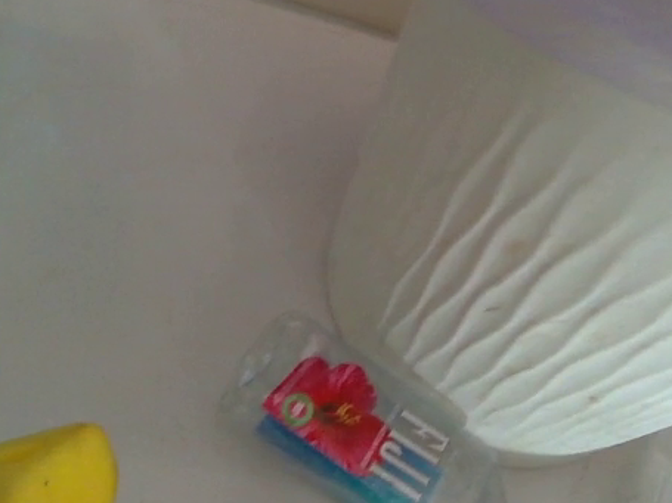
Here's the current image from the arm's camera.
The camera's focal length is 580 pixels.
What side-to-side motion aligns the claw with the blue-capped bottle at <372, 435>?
Left: 10 mm.
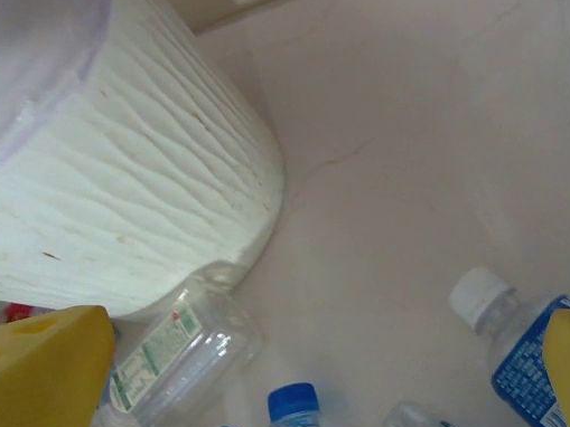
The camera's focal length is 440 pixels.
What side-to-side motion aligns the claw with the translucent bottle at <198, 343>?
Left: 81 mm.
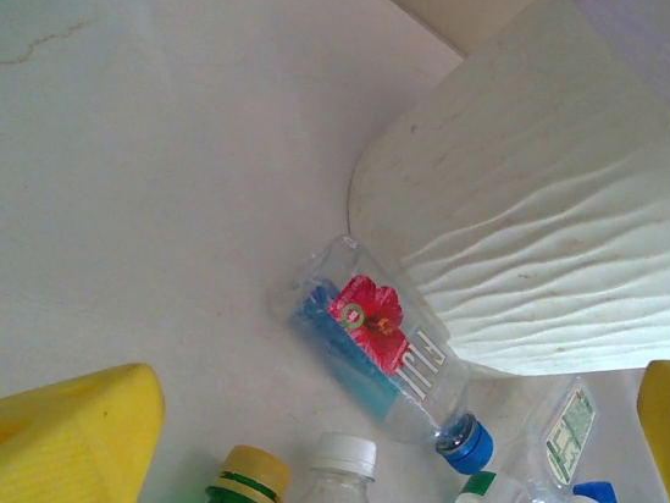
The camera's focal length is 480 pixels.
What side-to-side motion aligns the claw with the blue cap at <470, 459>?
Right: 44 mm.
